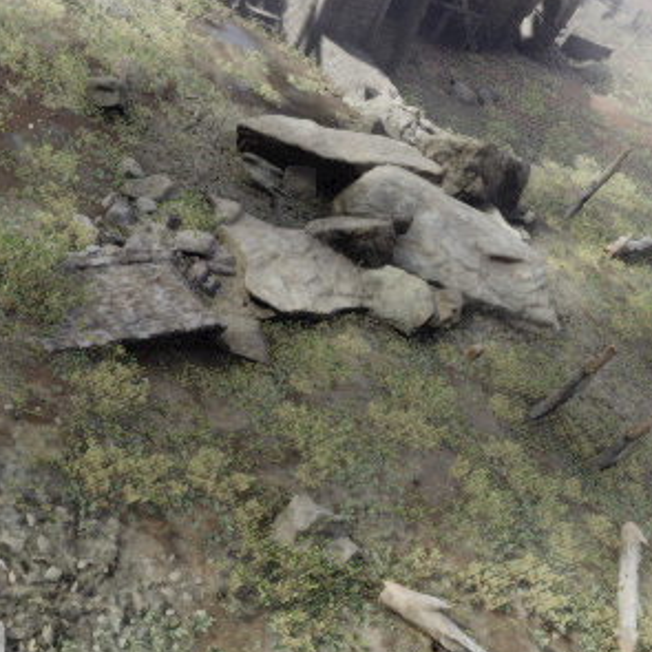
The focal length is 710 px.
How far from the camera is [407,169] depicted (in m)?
20.9

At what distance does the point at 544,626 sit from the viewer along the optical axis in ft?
34.6

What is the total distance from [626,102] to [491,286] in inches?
1491

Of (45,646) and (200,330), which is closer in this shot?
(45,646)

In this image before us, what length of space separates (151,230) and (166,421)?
4.84 meters

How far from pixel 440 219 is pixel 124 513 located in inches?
502

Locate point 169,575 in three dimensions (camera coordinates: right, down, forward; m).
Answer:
(-2.06, 3.28, 8.68)

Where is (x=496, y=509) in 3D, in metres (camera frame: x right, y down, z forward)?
(2.91, 3.23, 12.12)

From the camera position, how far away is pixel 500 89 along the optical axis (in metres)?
38.9

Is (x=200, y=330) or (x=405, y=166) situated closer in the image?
(x=200, y=330)

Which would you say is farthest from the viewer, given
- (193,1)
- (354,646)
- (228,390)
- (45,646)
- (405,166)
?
(193,1)

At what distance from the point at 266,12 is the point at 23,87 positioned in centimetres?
1622

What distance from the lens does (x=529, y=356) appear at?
18510 millimetres

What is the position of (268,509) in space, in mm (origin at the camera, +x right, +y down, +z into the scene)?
(-899, 2860, 10530)

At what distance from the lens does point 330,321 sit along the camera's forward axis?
50.7ft

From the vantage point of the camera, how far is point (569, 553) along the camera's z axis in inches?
485

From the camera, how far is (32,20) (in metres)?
18.5

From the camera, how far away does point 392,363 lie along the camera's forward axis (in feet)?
49.3

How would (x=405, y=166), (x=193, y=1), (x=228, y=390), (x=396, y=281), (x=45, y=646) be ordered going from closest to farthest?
(x=45, y=646)
(x=228, y=390)
(x=396, y=281)
(x=405, y=166)
(x=193, y=1)

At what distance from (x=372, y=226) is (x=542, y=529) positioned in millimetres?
7746

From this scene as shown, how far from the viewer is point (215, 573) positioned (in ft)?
29.9

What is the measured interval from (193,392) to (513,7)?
40399 millimetres

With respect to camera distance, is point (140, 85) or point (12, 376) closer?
point (12, 376)
